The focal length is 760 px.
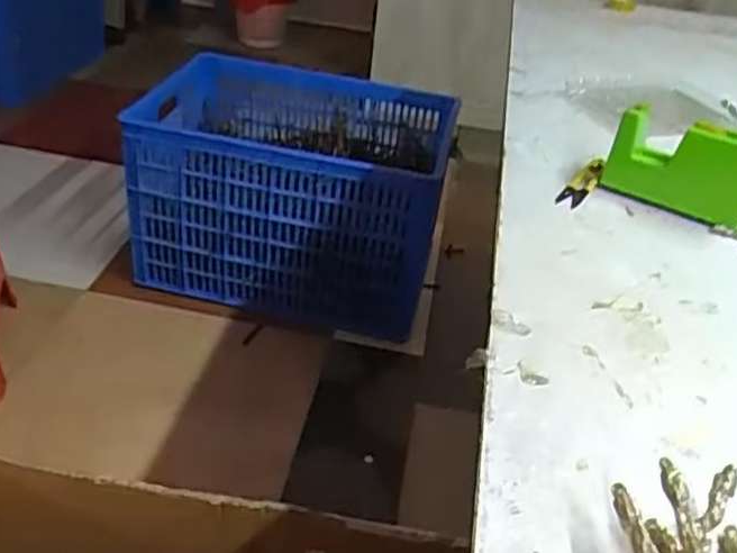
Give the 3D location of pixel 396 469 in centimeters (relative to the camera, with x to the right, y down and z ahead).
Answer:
(4.9, 34.2, 135.2)

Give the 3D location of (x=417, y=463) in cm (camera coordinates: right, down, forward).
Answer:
(8.6, 33.0, 134.4)

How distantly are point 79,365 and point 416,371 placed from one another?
0.632 meters

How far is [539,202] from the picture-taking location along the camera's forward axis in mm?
717

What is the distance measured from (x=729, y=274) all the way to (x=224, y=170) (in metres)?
1.074

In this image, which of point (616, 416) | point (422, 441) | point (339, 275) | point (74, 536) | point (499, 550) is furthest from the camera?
point (339, 275)

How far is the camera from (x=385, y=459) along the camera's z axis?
1355mm

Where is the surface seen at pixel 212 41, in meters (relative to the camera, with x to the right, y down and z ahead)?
(-0.556, -0.841, 2.713)

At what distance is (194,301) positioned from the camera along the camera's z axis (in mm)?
1608

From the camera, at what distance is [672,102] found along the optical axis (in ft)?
3.331

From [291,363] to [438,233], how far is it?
0.658 m

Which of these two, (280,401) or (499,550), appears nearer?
(499,550)

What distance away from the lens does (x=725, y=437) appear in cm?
47.1

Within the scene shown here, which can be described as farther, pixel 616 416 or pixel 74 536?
pixel 74 536

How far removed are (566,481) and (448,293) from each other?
4.324 feet

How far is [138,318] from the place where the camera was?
57.82 inches

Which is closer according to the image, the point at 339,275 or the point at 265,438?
the point at 265,438

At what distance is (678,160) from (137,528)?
0.597 m

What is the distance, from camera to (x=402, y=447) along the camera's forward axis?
4.467ft

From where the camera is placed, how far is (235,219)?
4.856 ft

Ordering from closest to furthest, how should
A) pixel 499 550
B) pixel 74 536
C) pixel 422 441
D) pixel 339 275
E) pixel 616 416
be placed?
pixel 499 550
pixel 616 416
pixel 74 536
pixel 422 441
pixel 339 275

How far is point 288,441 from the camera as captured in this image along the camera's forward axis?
4.553 feet

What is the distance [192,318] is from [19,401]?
13.66 inches
